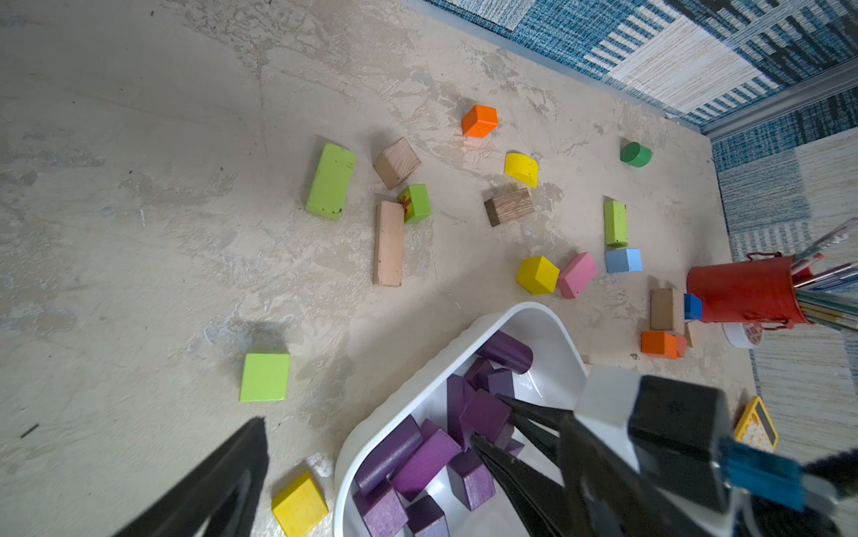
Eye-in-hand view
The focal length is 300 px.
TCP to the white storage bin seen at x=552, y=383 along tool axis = 16.8 centimetres
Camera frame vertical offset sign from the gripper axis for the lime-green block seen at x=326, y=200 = up
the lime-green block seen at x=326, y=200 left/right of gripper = left
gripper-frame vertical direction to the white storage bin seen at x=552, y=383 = down
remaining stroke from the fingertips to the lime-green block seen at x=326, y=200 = 19.0 centimetres
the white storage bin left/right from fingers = right by 14.8 centimetres
